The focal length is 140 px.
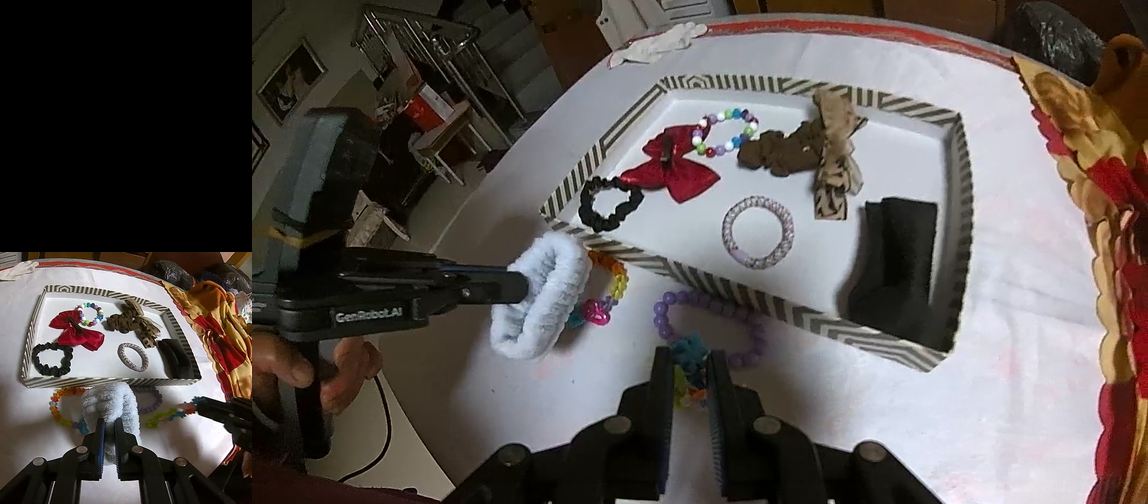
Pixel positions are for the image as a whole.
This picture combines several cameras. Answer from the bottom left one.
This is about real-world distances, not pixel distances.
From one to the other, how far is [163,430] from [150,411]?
0.143ft

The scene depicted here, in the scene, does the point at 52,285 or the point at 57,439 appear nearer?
the point at 57,439

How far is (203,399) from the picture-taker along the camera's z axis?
0.546 ft

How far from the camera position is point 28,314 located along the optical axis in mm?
212

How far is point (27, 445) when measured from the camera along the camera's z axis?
13.3 centimetres

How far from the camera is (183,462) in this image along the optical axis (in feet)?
0.214

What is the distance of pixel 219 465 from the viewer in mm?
255

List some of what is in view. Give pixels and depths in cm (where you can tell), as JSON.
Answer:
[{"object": "orange bead bracelet", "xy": [64, 393]}, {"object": "colourful flower bracelet", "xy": [163, 415]}, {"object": "purple bead bracelet", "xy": [153, 400]}, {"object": "fluffy white scrunchie", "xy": [110, 402], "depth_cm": 12.0}]

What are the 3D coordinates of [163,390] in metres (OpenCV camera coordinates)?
(0.074, 0.023, 0.266)

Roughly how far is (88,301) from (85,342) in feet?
0.467

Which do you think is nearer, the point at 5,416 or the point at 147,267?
the point at 5,416

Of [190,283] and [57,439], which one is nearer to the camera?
[57,439]

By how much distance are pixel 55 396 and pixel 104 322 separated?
0.599 feet

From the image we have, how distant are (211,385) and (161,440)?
0.252 meters

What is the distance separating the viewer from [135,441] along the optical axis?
92mm

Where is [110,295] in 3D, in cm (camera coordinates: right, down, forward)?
(-3.3, -19.7, 29.3)

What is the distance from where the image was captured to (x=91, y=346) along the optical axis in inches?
8.79

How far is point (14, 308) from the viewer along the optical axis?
0.203 meters
